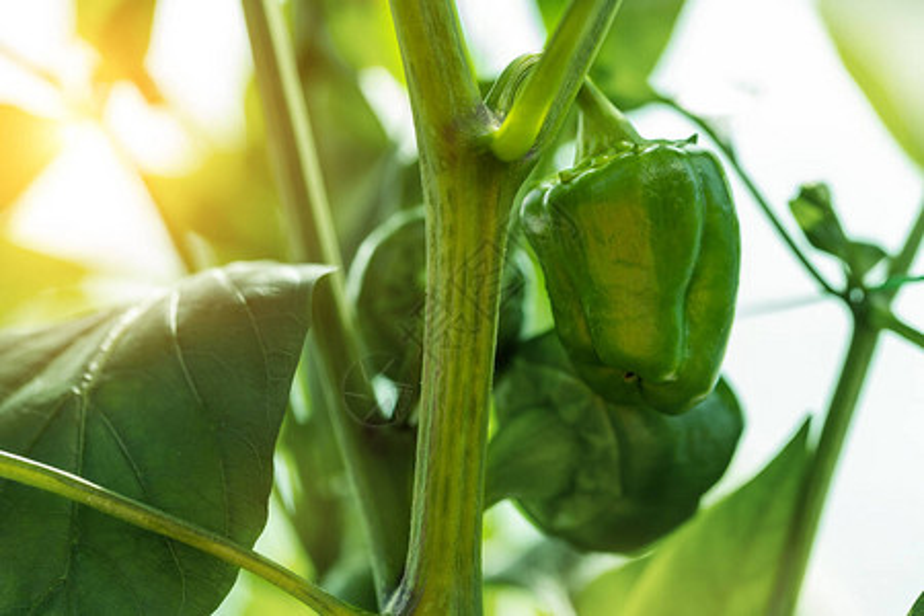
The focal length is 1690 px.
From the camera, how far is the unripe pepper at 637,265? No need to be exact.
42 centimeters.
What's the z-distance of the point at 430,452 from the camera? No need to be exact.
40 centimeters.
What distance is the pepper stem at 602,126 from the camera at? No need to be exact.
44 centimeters.
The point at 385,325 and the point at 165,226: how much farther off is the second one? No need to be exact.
12 centimeters.
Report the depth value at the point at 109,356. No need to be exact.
44 centimeters.
